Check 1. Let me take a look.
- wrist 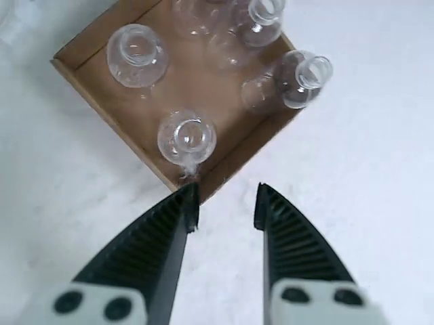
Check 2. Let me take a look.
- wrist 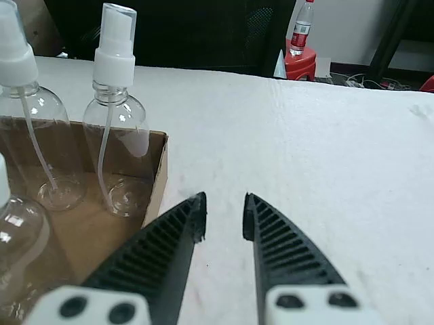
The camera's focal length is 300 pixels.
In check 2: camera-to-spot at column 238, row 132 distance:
430 mm
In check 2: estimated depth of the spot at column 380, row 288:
272 mm
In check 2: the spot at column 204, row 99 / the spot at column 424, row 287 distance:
369 mm
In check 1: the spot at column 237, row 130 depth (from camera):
316 mm
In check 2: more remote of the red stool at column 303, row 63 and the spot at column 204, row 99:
the red stool at column 303, row 63
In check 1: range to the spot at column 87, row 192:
284 mm
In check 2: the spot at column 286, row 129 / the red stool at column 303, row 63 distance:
1168 mm
